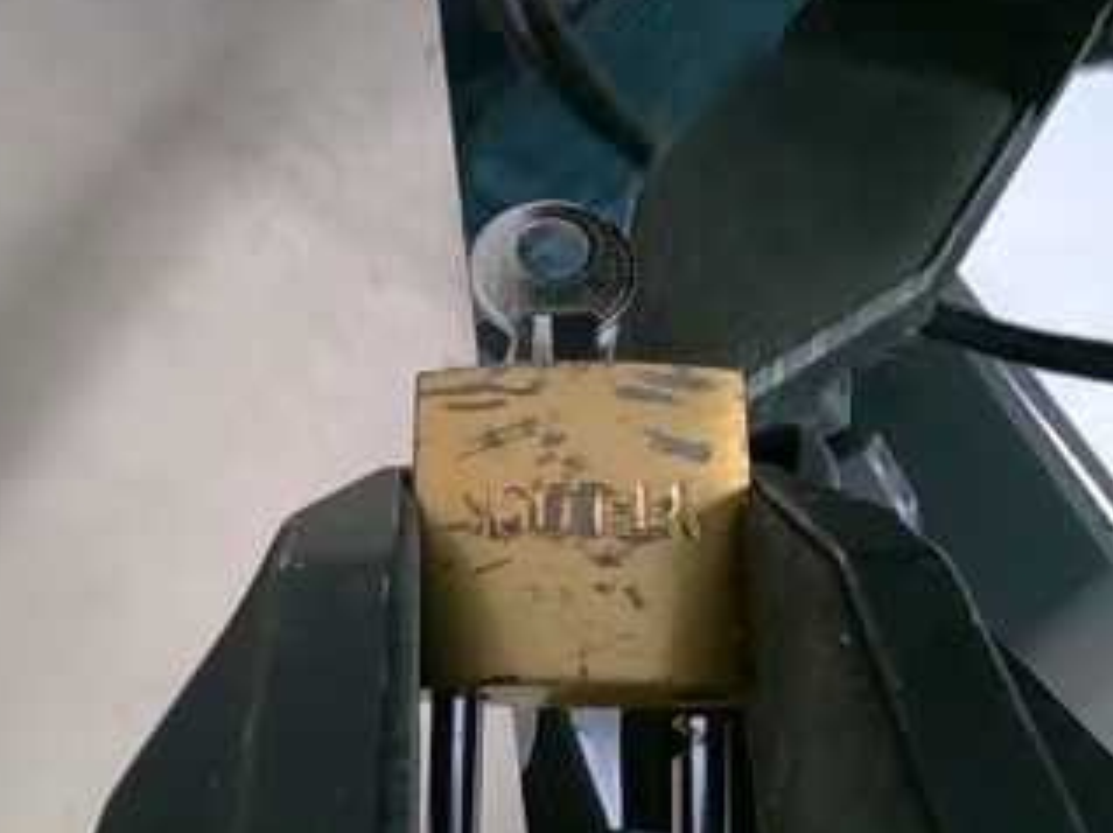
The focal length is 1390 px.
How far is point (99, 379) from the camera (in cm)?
21.9
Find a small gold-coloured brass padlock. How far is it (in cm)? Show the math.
Pixel: (582, 491)
Endpoints: (581, 365), (581, 698)
Size in pixels = 698 - 365 = 333 px
Real size ~ 2.4 cm
Distance from the camera = focal length * real size / size in pixels = 1390 * 2.4 / 333 = 10.0 cm
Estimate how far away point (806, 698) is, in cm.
8.5
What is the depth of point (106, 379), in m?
0.219
